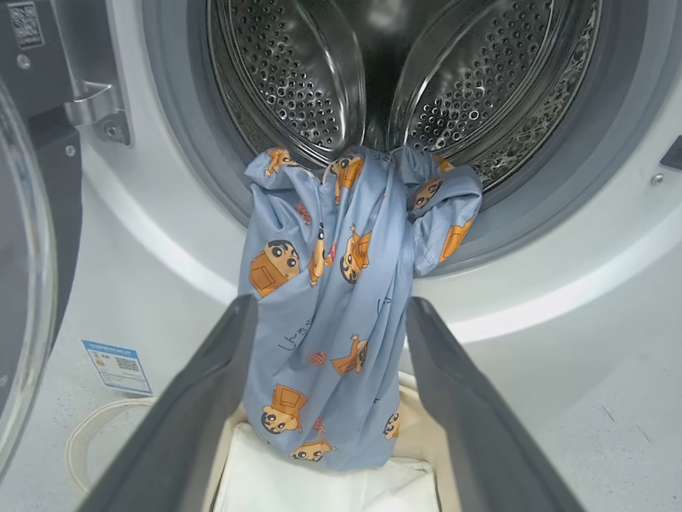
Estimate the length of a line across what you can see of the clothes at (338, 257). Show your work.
Actual size ≈ 31.8 cm
Edges: (273, 448), (376, 150)
Apparent size = sqrt((376 - 273)^2 + (448 - 150)^2) = 315 px
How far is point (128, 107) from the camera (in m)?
0.266
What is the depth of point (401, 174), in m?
0.397
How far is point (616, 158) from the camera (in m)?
0.257
